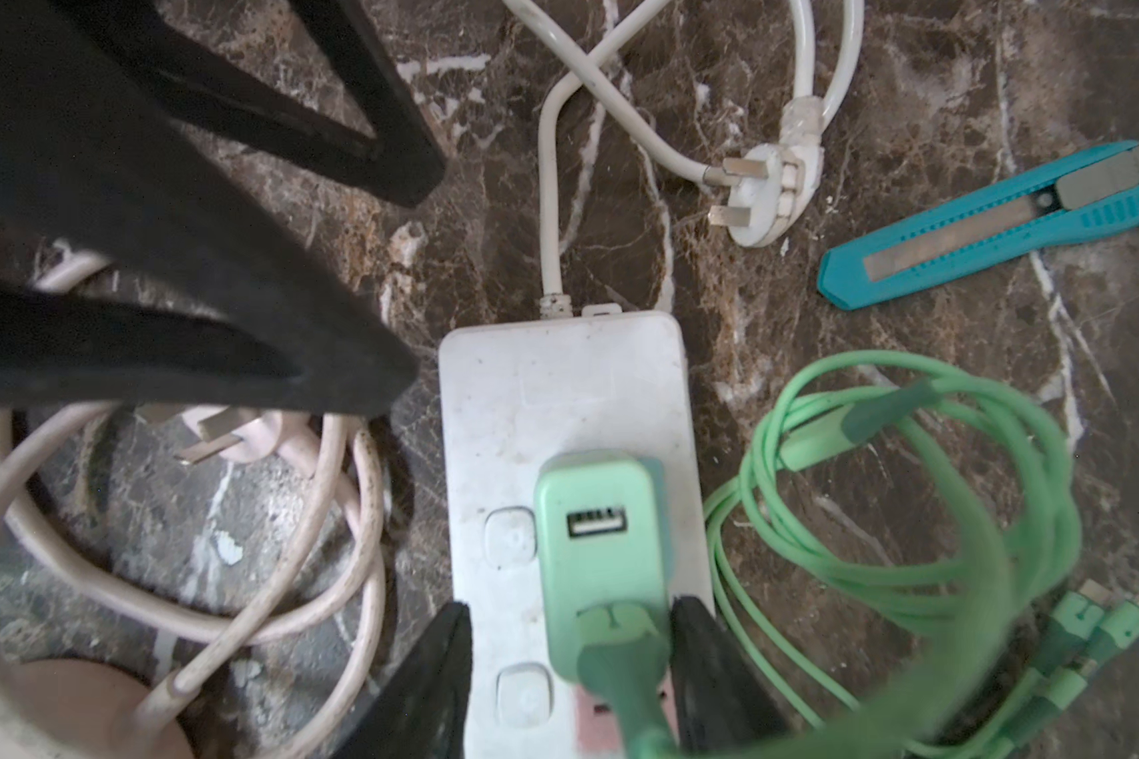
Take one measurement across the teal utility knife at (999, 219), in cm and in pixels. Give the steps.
True size ≈ 2.8 cm
Opposite edges: (989, 186), (1012, 258)
Apparent size = sqrt((1012 - 989)^2 + (258 - 186)^2) = 76 px
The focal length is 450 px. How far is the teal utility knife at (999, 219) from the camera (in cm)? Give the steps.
Depth = focal length * true size / apparent size = 450 * 2.8 / 76 = 16.6 cm
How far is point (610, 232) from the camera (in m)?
0.179
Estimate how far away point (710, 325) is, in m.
0.177
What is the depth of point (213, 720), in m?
0.151
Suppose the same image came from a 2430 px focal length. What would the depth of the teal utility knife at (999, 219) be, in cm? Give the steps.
Depth = focal length * true size / apparent size = 2430 * 2.8 / 76 = 89.5 cm
